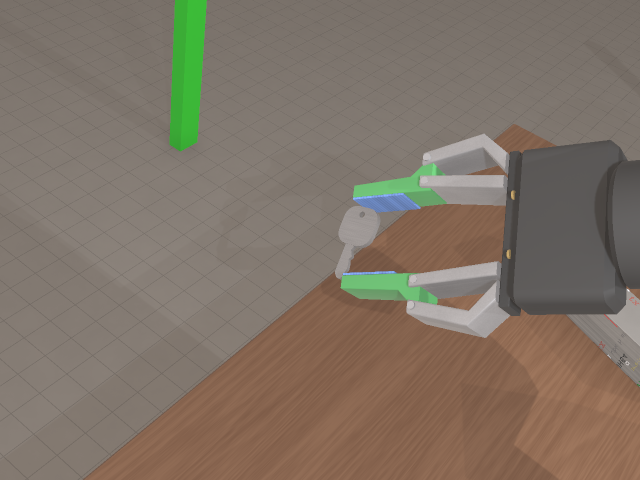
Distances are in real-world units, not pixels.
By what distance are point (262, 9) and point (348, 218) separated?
6.730 ft

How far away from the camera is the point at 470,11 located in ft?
8.695

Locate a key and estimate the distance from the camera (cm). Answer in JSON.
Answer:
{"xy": [356, 234], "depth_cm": 50.7}

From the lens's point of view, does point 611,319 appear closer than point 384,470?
No

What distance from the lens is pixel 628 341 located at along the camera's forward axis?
74.0 cm

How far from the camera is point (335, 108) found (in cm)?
211.2

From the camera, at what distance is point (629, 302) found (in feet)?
2.528

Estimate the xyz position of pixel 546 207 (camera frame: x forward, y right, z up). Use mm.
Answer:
(429, 118, 17)

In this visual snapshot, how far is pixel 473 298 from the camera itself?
796 mm

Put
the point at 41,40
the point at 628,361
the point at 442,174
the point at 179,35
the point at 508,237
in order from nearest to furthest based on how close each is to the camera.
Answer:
1. the point at 508,237
2. the point at 442,174
3. the point at 628,361
4. the point at 179,35
5. the point at 41,40

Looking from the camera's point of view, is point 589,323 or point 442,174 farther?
point 589,323

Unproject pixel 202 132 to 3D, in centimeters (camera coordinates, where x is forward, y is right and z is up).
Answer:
(194.8, -27.9, 25.5)

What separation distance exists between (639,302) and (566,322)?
0.069 metres

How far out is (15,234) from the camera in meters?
1.609

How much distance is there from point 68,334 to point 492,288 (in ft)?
3.799

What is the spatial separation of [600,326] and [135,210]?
3.793 ft

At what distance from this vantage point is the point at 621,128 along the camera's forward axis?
225.9 centimetres

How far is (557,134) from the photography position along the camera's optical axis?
2185 mm
